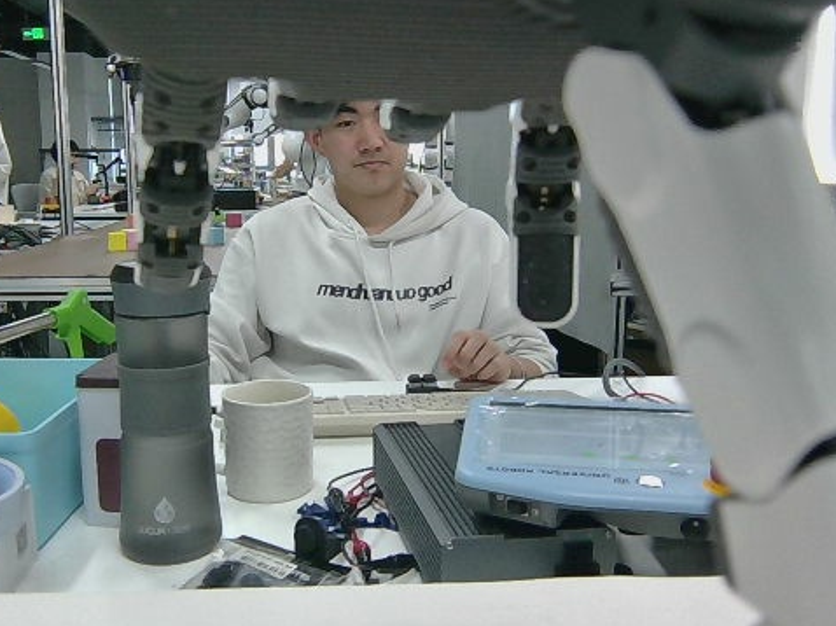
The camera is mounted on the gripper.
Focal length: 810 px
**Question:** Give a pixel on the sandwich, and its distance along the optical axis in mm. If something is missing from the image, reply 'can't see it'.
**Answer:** can't see it

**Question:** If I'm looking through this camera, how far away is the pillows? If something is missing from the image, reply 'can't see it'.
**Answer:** can't see it

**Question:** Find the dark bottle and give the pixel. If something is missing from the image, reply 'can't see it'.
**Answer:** (165,418)

